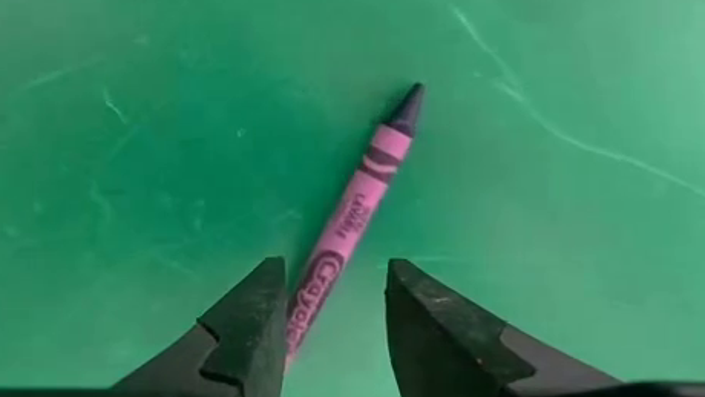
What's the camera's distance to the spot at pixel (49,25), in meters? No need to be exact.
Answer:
0.10 m
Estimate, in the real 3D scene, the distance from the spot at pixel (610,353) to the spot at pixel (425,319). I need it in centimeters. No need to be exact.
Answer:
10 cm
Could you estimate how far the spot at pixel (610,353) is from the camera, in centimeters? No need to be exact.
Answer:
16 cm
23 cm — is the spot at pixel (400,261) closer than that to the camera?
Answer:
yes
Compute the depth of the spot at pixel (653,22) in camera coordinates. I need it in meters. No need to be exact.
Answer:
0.14 m
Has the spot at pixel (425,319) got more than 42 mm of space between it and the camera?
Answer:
yes
